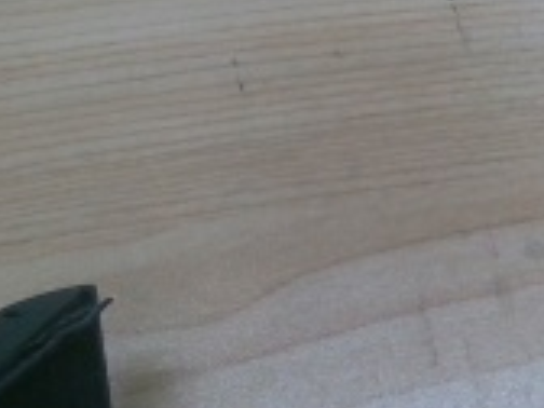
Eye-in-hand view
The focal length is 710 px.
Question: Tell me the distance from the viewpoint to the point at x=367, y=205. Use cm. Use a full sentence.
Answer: The point at x=367, y=205 appears at a camera distance of 11.7 centimeters.

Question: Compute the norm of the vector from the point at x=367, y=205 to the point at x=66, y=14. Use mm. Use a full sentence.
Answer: The point at x=367, y=205 and the point at x=66, y=14 sit about 74 millimeters from each other.

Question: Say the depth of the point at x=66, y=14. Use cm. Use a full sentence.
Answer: Along the camera's viewing axis, the point at x=66, y=14 is 14.8 centimeters out.

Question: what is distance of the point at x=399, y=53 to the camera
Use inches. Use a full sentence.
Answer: Looking through the camera, the point at x=399, y=53 is about 5.3 inches away.

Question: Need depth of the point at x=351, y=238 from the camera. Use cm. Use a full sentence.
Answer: The camera sees the point at x=351, y=238 at a depth of 11.4 centimeters.

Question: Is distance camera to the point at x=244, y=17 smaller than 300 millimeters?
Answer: yes

